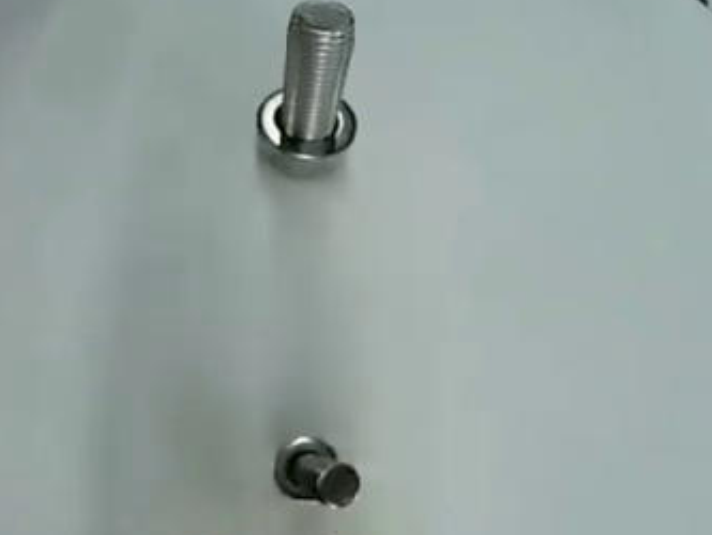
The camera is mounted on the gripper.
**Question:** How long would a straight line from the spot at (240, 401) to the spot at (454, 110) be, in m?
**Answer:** Roughly 0.156 meters in a straight line.

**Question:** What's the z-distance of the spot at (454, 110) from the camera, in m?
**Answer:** Roughly 0.199 meters.

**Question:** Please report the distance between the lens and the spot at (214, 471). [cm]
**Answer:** It's about 12.4 centimeters away.

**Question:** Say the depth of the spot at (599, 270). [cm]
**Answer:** 18.4 centimeters.

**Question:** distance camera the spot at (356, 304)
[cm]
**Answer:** 15.3 centimeters.

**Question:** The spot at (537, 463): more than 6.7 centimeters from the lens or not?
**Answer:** yes

